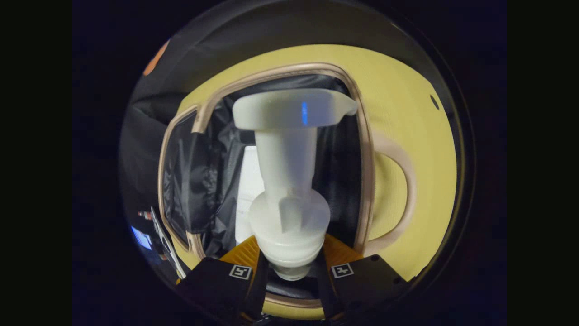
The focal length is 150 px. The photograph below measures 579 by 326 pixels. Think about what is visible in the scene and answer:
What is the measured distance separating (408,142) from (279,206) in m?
0.290

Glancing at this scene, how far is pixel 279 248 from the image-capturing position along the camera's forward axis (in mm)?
71

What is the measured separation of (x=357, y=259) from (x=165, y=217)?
17.28 inches

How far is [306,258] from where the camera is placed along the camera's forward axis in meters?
0.081

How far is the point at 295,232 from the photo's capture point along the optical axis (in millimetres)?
71

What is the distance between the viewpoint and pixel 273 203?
0.070 m

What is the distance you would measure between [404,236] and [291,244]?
0.781ft

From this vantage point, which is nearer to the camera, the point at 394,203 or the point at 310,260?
the point at 310,260

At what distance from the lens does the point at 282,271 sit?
0.337 feet

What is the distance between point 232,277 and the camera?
6.2cm

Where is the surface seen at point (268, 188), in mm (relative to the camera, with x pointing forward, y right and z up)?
(67, -8, -6)

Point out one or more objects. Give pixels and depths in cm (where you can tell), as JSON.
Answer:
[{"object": "tube", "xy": [287, 163], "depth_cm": 5.6}, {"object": "pump bottle", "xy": [289, 181], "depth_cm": 6.1}, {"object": "suitcase", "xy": [364, 159]}]

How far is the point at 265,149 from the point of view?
55 millimetres

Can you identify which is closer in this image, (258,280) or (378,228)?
(258,280)

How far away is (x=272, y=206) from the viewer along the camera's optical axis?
71 mm

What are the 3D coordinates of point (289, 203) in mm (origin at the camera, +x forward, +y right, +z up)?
(66, 2, -13)

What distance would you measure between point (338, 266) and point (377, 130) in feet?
0.869

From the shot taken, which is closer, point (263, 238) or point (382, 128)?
point (263, 238)
